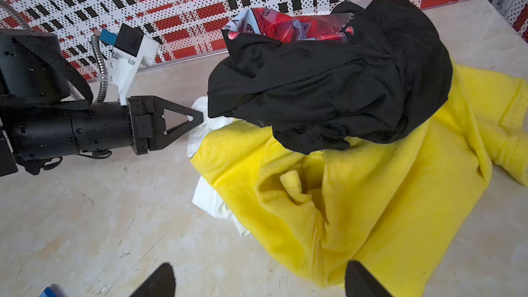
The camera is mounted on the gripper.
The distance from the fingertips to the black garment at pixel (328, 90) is 6 in.
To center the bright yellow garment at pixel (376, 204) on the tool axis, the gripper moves 4 in to the right and 2 in down.
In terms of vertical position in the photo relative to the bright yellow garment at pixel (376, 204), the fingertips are further down.
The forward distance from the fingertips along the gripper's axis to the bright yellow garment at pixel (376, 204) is 4 in.
